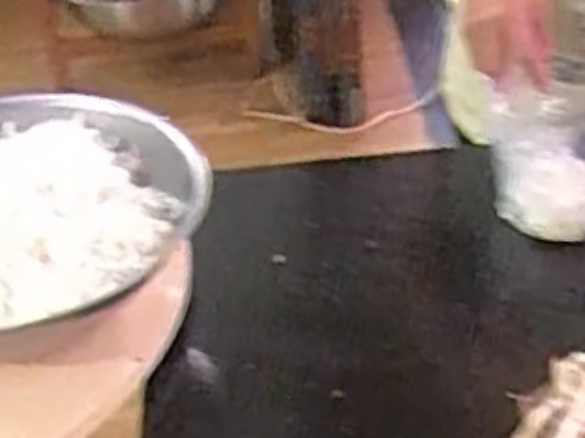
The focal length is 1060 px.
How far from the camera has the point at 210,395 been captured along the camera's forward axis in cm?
117.6

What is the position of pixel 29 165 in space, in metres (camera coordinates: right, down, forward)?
(-0.244, -0.050, 0.975)

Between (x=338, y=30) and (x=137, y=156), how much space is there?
1.328 m

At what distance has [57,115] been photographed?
39.76 inches

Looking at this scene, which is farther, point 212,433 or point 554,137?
point 212,433

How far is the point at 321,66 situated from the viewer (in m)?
2.334

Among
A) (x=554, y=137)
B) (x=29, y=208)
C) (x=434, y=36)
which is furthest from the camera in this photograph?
(x=434, y=36)

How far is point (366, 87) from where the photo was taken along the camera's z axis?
234.1 cm

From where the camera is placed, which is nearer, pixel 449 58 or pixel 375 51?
pixel 449 58

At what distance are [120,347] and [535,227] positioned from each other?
0.422 m

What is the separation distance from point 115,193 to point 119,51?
168.3 cm

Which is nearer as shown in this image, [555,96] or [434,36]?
[555,96]

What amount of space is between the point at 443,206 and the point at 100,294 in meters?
0.390

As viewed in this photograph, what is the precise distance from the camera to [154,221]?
0.921 metres

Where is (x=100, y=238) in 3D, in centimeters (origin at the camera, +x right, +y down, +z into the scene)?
(-16.4, 1.7, 89.8)

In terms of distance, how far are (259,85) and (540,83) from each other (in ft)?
4.828

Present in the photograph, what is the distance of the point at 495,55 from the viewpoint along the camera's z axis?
1.001 meters

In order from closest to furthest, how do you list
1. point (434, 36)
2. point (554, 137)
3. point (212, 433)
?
point (554, 137), point (212, 433), point (434, 36)

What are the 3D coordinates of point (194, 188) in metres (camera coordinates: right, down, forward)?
(-0.090, -0.028, 0.965)

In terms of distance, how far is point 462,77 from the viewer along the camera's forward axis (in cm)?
118.6

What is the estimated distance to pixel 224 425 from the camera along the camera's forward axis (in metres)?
1.180

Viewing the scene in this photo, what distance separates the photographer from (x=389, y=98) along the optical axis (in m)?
2.320

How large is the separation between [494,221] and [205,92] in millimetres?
1509
